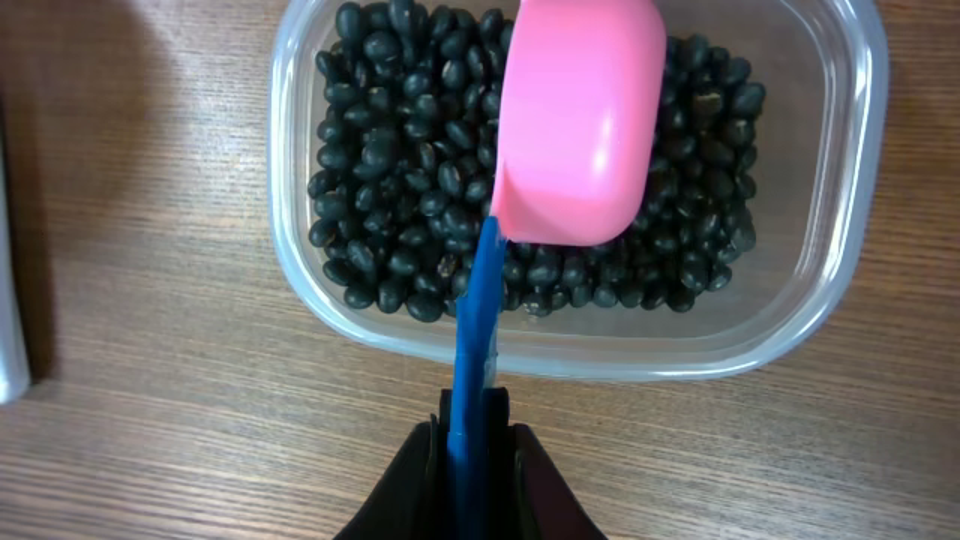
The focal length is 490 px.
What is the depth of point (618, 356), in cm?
13.5
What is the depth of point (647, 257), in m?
0.167
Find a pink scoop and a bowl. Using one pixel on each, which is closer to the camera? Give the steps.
Pink scoop: pixel (588, 44), depth: about 11.5 cm
Bowl: pixel (812, 42), depth: about 18.0 cm
Depths: 11.5 < 18.0
Answer: pink scoop
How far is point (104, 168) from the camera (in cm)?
22.8
